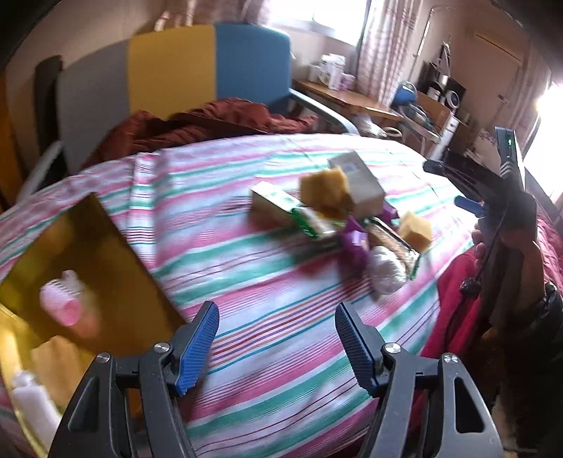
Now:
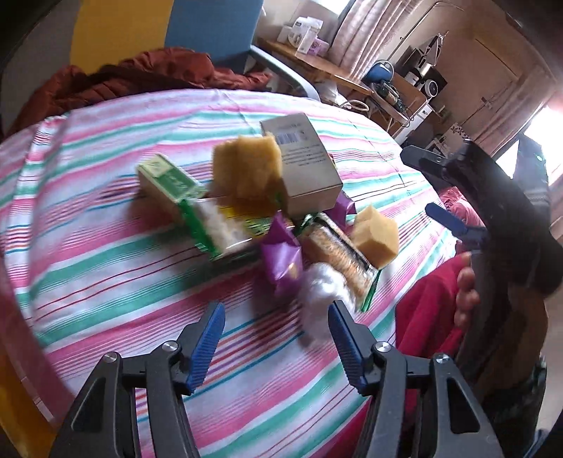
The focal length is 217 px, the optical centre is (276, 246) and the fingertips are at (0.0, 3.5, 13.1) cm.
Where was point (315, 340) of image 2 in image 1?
[382, 295]
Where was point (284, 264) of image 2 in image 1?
[358, 243]
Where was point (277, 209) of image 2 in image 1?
[347, 213]
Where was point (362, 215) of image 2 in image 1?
[404, 217]
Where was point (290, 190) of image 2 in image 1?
[354, 200]
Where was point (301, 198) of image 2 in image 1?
[361, 205]
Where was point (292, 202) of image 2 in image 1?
[356, 208]
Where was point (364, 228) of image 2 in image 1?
[406, 225]
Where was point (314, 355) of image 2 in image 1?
[381, 305]
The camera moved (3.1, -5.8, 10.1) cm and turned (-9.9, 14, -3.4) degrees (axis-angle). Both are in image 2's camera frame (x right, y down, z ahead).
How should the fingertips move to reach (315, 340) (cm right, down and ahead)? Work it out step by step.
Match in image 1: (382, 295)
Lens distortion: large, but it has little effect on this depth
Without the rotation = (382, 295) rotated by (9.9, -14, 3.4) degrees = (319, 258)
Shift in y = 258 - 340 = -82 px
Pixels from centre = 258 - 246 = 12 px
Depth = (focal length × move down - pixels from centre × move ahead) / shift = (217 × (-5.8) - 12 × 10.1) / (-82) = (-1258.6 - 121.2) / (-82) = -1379.8 / (-82) = 16.8 cm
Right of the camera ≈ 3.3 cm
Down from the camera ≈ 7.9 cm
From the fingertips = (right, down, depth) - fingertips = (3.3, 7.9, 16.8) - (0.0, 3.5, 13.1) = (3.3, 4.4, 3.7) cm
Between the fingers? no
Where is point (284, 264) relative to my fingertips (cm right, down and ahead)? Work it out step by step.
Match in image 1: (358, 243)
Lens distortion: small
Without the rotation = (358, 243) rotated by (9.9, -14, 3.4) degrees = (303, 209)
Shift in y = 209 - 264 = -55 px
Pixels from centre = 209 - 246 = -37 px
Depth = (focal length × move down - pixels from centre × move ahead) / shift = (217 × (-5.8) - (-37) × 10.1) / (-55) = (-1258.6 - (-373.7)) / (-55) = -884.9 / (-55) = 16.1 cm
Right of the camera = (x - centre x) × depth / focal length = (284 - 276) × 16.1 / 217 = 0.6 cm
Down from the camera = (y - centre y) × depth / focal length = (264 - 246) × 16.1 / 217 = 1.3 cm
From the fingertips = (right, down, depth) - fingertips = (0.6, 1.3, 16.1) - (0.0, 3.5, 13.1) = (0.6, -2.2, 3.0) cm
Between the fingers? no
